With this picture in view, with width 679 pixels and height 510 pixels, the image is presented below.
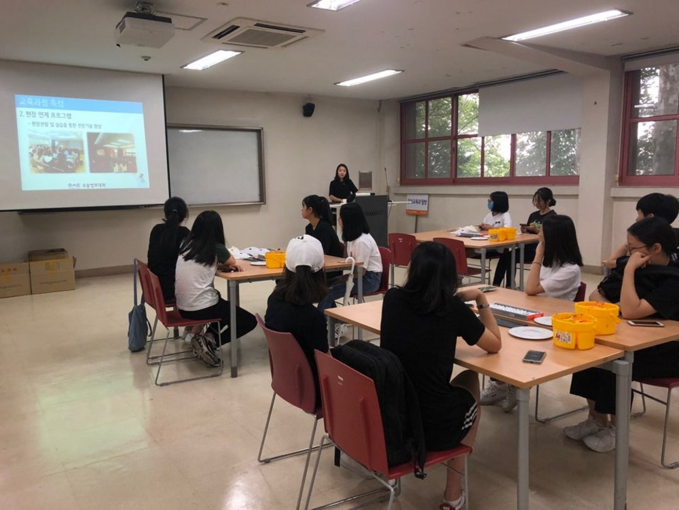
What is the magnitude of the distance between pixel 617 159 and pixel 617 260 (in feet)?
14.9

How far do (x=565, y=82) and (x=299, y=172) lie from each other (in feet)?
14.2

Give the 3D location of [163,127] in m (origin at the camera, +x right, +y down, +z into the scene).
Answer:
(-2.40, -1.74, 7.18)

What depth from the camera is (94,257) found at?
7426 mm

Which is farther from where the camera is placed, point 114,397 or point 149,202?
point 149,202

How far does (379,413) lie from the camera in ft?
5.40

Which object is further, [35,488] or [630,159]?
[630,159]

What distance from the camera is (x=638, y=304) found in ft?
7.69

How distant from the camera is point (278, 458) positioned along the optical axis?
2.60 metres

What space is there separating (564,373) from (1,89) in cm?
679

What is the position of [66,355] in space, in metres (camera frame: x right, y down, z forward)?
(-2.16, 0.80, 4.19)

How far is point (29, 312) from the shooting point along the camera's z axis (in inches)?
218

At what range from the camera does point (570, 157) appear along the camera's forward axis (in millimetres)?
7555

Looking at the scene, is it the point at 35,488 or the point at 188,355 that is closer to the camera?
the point at 35,488

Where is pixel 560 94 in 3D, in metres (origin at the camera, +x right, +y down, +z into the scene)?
(3.06, -2.22, 7.32)

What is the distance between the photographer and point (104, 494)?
234cm

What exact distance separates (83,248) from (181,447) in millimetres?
5446

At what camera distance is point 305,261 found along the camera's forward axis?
249 centimetres

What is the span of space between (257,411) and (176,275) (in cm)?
114

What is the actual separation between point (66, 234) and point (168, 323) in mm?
4514

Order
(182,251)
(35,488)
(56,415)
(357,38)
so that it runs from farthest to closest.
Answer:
(357,38) > (182,251) > (56,415) > (35,488)

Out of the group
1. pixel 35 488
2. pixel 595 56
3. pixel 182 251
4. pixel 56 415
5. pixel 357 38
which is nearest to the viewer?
pixel 35 488

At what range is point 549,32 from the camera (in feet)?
17.6
